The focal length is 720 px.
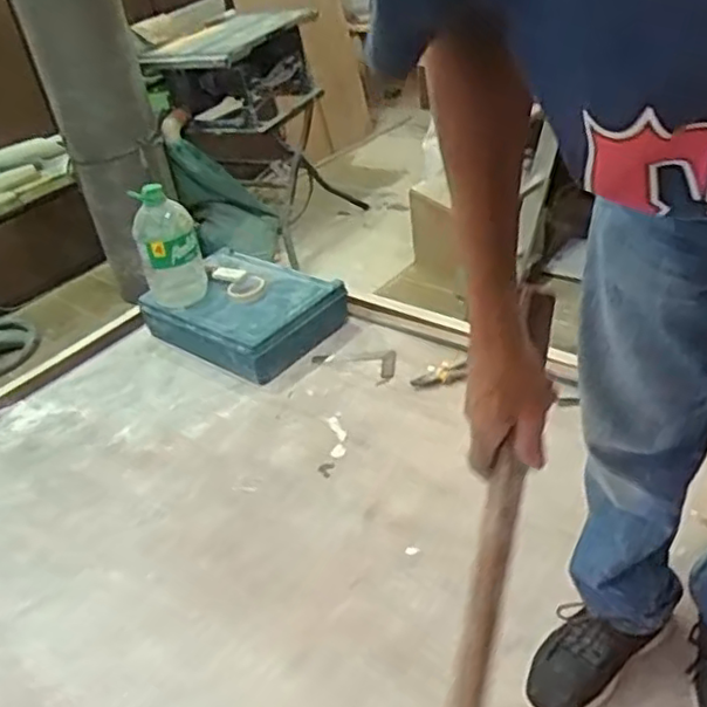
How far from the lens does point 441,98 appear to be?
51.0cm

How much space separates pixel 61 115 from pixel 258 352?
1.320 meters

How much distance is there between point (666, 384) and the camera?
70.4 cm

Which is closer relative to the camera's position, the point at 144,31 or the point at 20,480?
the point at 20,480

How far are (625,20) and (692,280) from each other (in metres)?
0.350

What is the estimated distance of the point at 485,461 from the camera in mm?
610

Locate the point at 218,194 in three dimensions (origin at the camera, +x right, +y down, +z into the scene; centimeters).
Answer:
(-54.8, -64.1, 286.9)

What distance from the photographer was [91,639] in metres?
1.188

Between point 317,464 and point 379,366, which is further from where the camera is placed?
point 379,366

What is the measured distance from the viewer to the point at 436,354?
5.722ft

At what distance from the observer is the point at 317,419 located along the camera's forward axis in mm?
1606

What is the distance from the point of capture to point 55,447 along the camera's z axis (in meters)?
1.624

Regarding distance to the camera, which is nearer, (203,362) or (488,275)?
(488,275)

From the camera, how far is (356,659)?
112.7cm

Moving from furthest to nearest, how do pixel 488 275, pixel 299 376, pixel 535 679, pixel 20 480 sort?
pixel 299 376 → pixel 20 480 → pixel 535 679 → pixel 488 275

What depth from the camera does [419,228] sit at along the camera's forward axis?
106.07 inches

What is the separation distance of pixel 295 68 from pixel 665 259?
239.0 centimetres

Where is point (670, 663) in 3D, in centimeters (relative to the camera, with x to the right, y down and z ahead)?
(44.7, 43.9, 104.7)

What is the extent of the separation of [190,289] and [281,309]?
266mm

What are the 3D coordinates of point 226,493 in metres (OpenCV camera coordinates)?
(-0.259, 0.284, 1.449)

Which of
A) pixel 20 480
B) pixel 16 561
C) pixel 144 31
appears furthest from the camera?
pixel 144 31

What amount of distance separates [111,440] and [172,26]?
1722mm

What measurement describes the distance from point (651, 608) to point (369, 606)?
44.0cm
